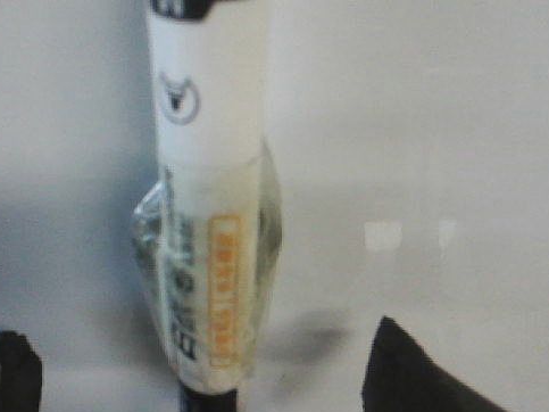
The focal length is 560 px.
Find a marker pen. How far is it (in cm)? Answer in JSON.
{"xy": [206, 238], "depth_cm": 8.3}
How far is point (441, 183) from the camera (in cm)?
10.8
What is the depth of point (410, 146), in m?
0.103
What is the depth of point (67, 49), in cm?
8.9
